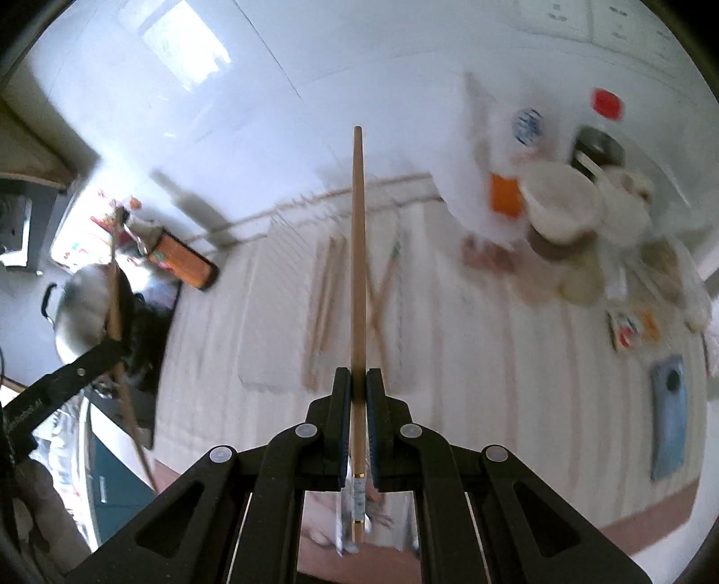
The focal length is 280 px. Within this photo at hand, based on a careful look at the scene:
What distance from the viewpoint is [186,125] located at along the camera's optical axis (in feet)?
0.833

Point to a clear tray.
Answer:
(287, 287)

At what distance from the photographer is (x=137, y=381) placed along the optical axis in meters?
0.466

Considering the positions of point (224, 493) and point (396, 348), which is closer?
point (224, 493)

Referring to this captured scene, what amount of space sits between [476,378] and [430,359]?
0.196 feet

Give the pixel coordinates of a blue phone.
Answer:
(669,399)

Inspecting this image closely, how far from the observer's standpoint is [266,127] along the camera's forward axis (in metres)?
0.281

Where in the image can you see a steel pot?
(85, 309)

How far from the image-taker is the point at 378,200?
1.314ft

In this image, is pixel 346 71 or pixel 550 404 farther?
pixel 550 404

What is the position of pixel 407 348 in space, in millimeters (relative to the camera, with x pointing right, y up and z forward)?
(59, -55, 332)

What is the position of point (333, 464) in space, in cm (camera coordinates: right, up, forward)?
(-0.7, -4.4, 6.7)

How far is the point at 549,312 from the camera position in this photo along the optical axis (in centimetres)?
28.4

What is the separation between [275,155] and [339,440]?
367 mm

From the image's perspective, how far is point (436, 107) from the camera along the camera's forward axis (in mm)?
248

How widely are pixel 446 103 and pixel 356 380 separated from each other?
11.83 inches

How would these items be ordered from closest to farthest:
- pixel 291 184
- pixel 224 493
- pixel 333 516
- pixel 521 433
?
pixel 224 493, pixel 521 433, pixel 333 516, pixel 291 184

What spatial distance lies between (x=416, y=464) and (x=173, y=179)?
1.616 feet

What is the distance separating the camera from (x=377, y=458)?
69mm

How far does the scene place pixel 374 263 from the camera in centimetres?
39.2
